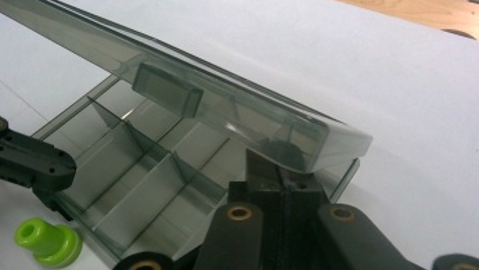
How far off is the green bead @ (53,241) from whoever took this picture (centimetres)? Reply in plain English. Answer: The distance from the camera to the green bead @ (53,241) is 18.5 centimetres.
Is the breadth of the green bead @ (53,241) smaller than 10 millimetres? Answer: No.
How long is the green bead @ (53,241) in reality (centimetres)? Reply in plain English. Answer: The estimated length of the green bead @ (53,241) is 3.9 centimetres.
